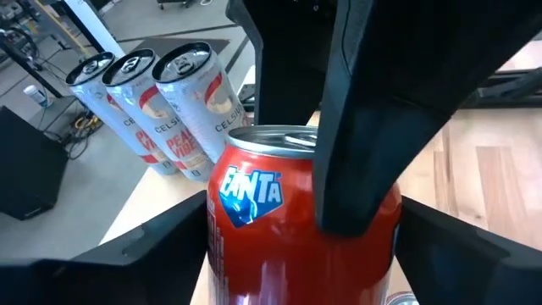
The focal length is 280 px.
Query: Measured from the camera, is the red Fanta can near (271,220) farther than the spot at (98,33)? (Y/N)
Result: N
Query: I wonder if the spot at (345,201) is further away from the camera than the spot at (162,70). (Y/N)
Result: N
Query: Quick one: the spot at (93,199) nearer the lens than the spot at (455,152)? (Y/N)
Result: N
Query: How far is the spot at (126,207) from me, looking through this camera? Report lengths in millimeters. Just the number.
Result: 357
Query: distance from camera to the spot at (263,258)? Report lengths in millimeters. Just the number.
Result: 71
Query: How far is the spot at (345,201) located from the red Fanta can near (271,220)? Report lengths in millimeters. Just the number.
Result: 19
